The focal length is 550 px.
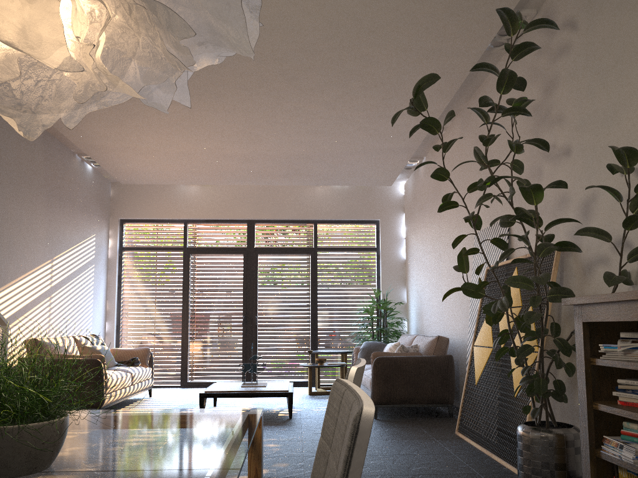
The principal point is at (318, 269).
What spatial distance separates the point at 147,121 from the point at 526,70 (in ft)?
13.7

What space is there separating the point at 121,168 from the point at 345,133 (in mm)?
3620

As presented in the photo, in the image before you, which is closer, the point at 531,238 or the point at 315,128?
the point at 531,238

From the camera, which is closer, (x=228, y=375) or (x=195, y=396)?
(x=195, y=396)

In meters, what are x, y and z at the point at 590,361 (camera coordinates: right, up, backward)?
(1.45, -0.49, -2.94)

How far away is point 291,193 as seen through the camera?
9.72 meters

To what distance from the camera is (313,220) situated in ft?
32.1

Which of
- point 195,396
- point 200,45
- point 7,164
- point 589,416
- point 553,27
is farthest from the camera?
point 195,396

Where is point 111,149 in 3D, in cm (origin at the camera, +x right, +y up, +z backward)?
(-280, 162, -746)

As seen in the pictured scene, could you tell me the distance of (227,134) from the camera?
6.88 meters

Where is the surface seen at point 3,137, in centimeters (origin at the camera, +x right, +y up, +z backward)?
(-345, 144, -603)

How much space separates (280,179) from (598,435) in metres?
6.83

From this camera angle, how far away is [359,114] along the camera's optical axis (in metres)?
6.28

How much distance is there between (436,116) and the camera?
249 inches

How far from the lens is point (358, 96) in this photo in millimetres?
5770

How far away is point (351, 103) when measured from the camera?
5945mm

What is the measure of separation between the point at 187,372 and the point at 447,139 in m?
5.68

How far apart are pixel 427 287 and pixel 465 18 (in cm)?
443

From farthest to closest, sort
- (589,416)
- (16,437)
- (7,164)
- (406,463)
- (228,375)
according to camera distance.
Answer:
(228,375), (7,164), (406,463), (589,416), (16,437)

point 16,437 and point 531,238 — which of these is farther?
point 531,238

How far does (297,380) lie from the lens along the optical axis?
31.3 ft

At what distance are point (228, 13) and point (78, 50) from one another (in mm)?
406

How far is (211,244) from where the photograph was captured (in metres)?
9.74
